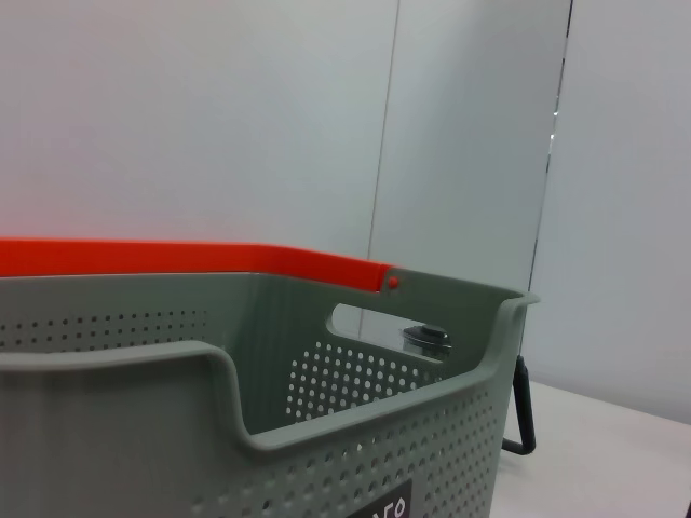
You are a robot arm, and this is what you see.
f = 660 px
### Depth difference? the spot at (457, 26) vs. the spot at (466, 353). (in cm)
31

### Estimate the distance from the camera to the spot at (533, 241). (in cm)
102

### What is the distance between the camera and the spot at (576, 381) in cm?
98

### From the camera, how far is the spot at (429, 314) in cm?
48

### Which is the closer of the two, the spot at (328, 468) or the spot at (370, 322)?
spot at (328, 468)

